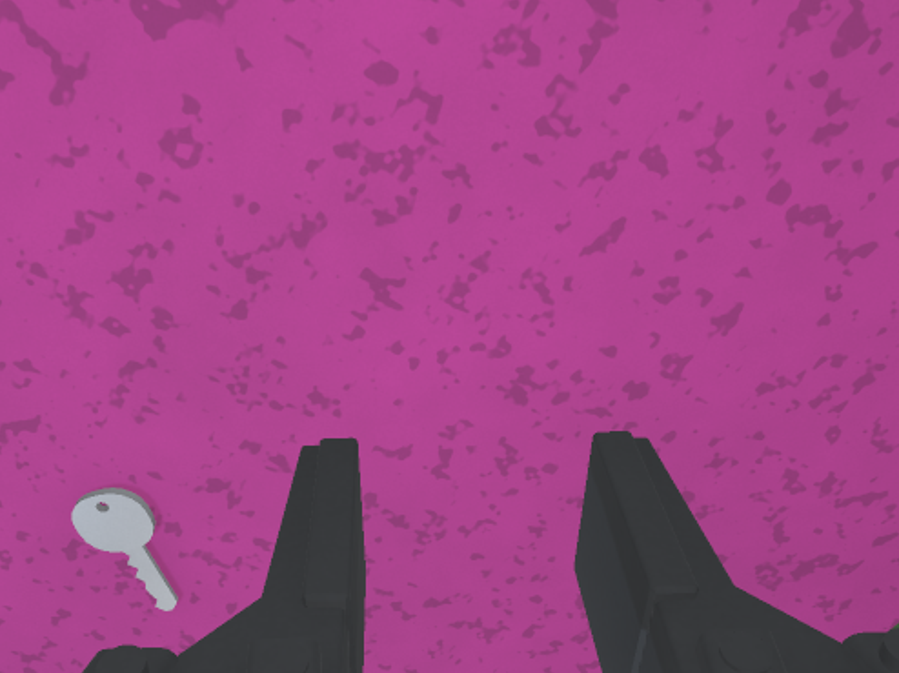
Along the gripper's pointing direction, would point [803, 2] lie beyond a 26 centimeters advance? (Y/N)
N
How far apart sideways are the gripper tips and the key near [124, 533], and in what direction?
9.5 centimeters to the left
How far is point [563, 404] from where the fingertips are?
12.6 centimeters
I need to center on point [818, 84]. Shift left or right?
Right
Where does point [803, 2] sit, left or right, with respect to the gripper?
Right
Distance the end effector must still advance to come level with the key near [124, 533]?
9.8 centimeters
